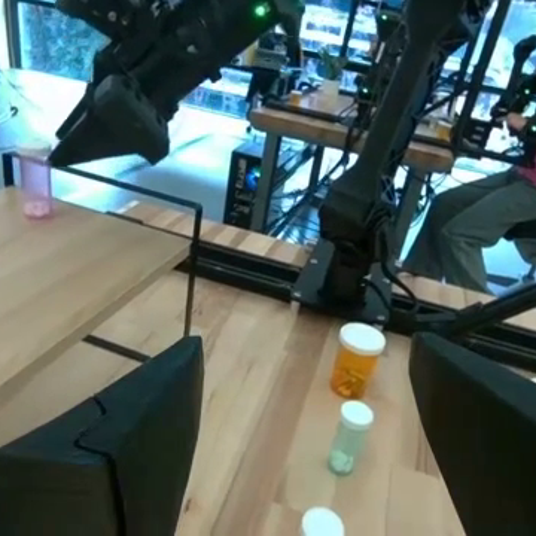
(1) With the small pink bottle located at (34, 149) as the goal, is the required motion of the orange bottle located at (362, 337) to the left or to the right in the image?
Solution: Left.
(2) in the picture, is the orange bottle located at (362, 337) down or up relative to the small pink bottle located at (34, 149)?
Solution: Down.
